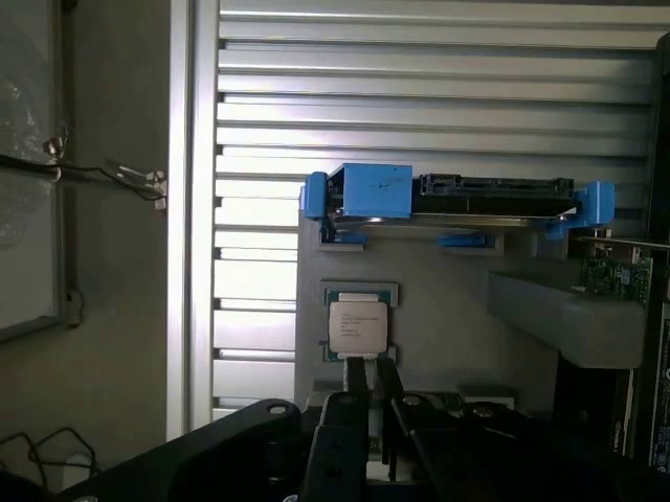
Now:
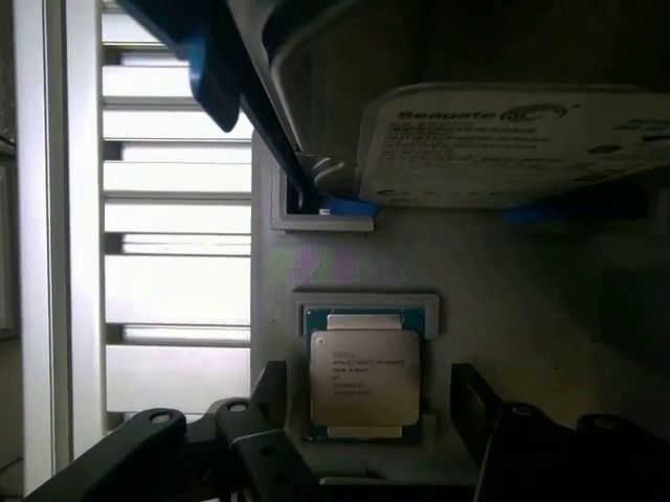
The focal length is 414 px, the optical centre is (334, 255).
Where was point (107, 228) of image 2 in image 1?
[216, 245]
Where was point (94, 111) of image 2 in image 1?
[211, 181]
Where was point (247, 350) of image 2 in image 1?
[292, 314]
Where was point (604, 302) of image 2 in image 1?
[488, 290]
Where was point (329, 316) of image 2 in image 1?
[340, 294]
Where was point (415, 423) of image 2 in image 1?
[384, 351]
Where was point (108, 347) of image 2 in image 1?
[215, 311]
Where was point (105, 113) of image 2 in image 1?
[216, 181]
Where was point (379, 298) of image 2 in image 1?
[366, 285]
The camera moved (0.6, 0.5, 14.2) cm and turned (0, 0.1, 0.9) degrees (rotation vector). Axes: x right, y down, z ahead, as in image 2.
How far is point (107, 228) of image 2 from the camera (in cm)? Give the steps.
In image 1: (216, 245)
Lens distortion: small
With the camera's turn undone = (216, 245) rotated by (0, -0.1, -0.9) degrees = (215, 247)
Shift in x = 215 − 107 = 108 px
Pixels from centre = 215 − 334 = -119 px
Depth = (focal length × move right − pixels from centre × move ahead) ÷ shift = (414 × 0.6 − (-119) × 14.2) ÷ 108 = (248.4 − (-1689.8)) ÷ 108 = 1938.2 ÷ 108 = 17.9 cm
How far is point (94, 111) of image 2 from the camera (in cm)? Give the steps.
In image 1: (211, 181)
Lens distortion: small
With the camera's turn undone = (211, 181) rotated by (0, -0.1, -0.9) degrees = (209, 183)
Shift in x = 209 − 94 = 115 px
Pixels from centre = 209 − 334 = -125 px
Depth = (focal length × move right − pixels from centre × move ahead) ÷ shift = (414 × 0.6 − (-125) × 14.2) ÷ 115 = (248.4 − (-1775)) ÷ 115 = 2023.4 ÷ 115 = 17.6 cm
